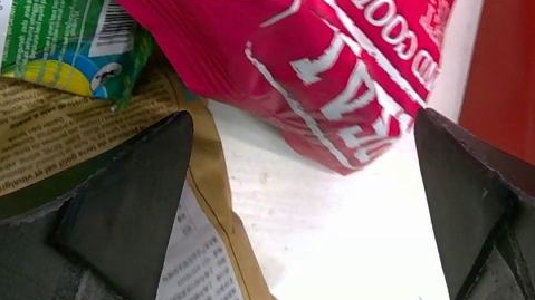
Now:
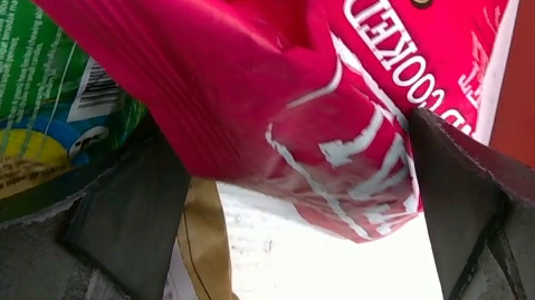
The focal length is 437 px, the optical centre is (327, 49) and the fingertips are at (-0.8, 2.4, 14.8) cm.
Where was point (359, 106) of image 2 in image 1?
[319, 28]
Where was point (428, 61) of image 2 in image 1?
[395, 3]
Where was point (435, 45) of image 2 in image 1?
out of view
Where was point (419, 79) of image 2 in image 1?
[390, 20]
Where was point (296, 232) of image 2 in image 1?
[288, 167]
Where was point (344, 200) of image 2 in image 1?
[320, 120]
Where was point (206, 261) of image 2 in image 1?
[205, 181]
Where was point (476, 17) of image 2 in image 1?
out of view
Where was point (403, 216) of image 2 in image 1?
[376, 141]
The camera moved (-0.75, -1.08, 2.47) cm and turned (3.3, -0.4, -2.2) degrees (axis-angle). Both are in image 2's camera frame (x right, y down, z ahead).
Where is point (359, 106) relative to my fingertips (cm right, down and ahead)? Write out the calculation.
In image 1: (319, 28)
Lens distortion: small
Corrected for the turn = (319, 28) rotated by (-3.3, 0.4, 2.2) degrees = (322, 53)
Disparity in y = 53 - 106 = -53 px
Pixels from centre = 53 - 49 = 4 px
Depth = (focal length × move down - pixels from centre × move ahead) / disparity = (437 × (-1.08) - 4 × 2.47) / (-53) = (-471.96 - 9.88) / (-53) = -481.84 / (-53) = 9.1 cm
Right of the camera = (x - centre x) × depth / focal length = (359 - 327) × 9.1 / 437 = 0.7 cm
Down from the camera = (y - centre y) × depth / focal length = (106 - 49) × 9.1 / 437 = 1.2 cm
From the fingertips = (right, down, depth) - fingertips = (0.7, 1.2, 9.1) - (-0.8, 2.4, 14.8) = (1.5, -1.2, -5.7) cm
If I closed now, would that point be between the fingertips? no
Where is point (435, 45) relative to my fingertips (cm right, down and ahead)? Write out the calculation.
In image 1: out of view, so can't triangulate
Estimated depth ≈ 13.2 cm
Right of the camera = (x - centre x) × depth / focal length = (435 - 327) × 13.2 / 437 = 3.3 cm
Down from the camera = (y - centre y) × depth / focal length = (45 - 49) × 13.2 / 437 = -0.1 cm
From the fingertips = (right, down, depth) - fingertips = (3.3, -0.1, 13.2) - (-0.8, 2.4, 14.8) = (4.1, -2.5, -1.6) cm
If I closed now, would that point be between the fingertips? no
